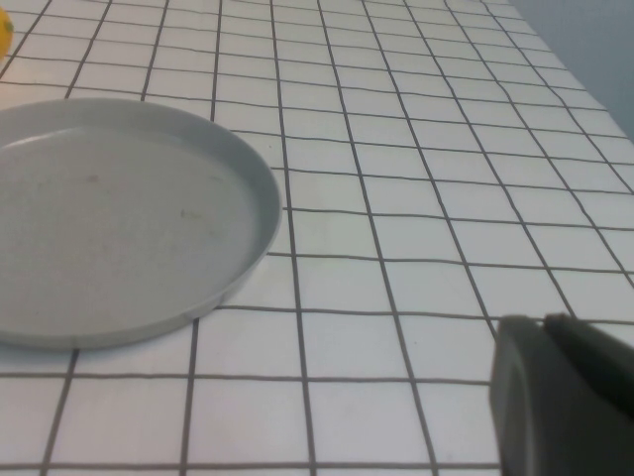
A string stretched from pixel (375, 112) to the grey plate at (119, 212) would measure 22 centimeters.
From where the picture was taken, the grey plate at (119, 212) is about 32 centimeters away.
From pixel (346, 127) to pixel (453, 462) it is 26 centimeters.
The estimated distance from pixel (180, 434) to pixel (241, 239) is 12 centimeters.
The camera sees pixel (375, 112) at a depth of 45 centimeters.
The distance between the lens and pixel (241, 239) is 32 centimeters.
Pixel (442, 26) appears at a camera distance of 60 centimeters.
